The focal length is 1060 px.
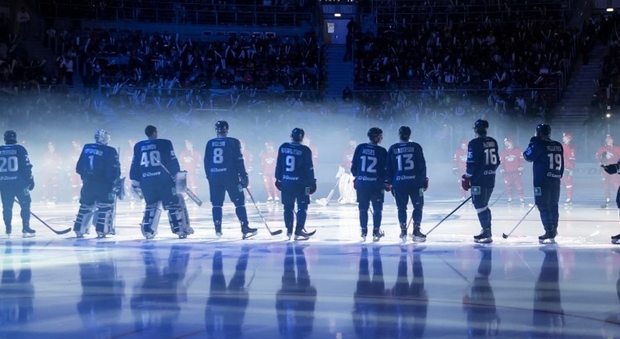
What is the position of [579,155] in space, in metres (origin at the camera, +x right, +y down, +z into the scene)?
(7.73, -0.40, 29.99)

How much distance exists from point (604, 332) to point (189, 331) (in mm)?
3429

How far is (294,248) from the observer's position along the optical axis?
1642 cm

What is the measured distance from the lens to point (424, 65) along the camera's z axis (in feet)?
129

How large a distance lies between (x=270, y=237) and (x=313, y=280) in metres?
6.17

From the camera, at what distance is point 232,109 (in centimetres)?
3357

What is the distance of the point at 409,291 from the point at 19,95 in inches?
884

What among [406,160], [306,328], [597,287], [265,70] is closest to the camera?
[306,328]

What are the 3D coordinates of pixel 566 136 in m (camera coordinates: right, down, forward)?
(6.94, -0.88, 28.32)

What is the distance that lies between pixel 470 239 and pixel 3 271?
25.6 feet

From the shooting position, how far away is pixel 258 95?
115 ft

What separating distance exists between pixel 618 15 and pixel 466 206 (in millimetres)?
17466

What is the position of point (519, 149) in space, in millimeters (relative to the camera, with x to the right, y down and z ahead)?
(5598, -541, 28062)

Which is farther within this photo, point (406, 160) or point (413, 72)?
point (413, 72)

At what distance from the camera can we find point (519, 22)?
4185 centimetres

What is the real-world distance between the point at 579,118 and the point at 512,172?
8.51m

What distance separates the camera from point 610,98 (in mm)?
32817

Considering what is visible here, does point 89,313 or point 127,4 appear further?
point 127,4

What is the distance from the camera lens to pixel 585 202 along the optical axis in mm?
28472

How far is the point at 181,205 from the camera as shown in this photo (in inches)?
713

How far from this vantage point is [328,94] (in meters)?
36.3

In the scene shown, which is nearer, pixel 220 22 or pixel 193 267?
pixel 193 267

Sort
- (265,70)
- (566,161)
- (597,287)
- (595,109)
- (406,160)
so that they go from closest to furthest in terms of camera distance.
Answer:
(597,287)
(406,160)
(566,161)
(595,109)
(265,70)
